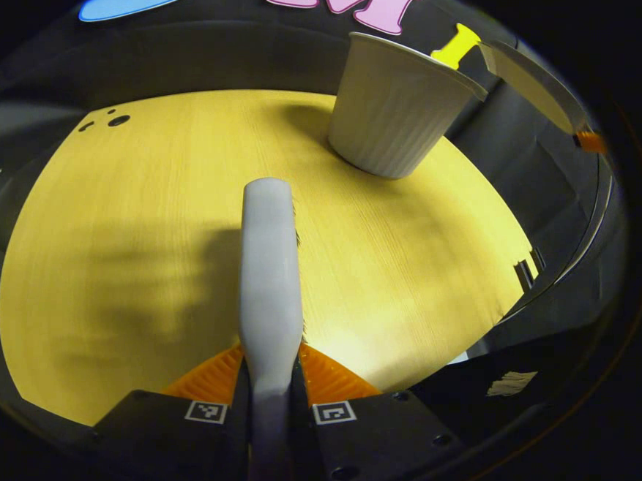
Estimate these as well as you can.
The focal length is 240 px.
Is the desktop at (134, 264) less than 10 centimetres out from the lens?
no

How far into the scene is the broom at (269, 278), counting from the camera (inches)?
5 inches

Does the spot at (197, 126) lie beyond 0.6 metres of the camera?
no

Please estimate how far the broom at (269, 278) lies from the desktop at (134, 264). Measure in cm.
18 centimetres

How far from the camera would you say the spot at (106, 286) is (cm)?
16 centimetres

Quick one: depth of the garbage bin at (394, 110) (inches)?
10 inches

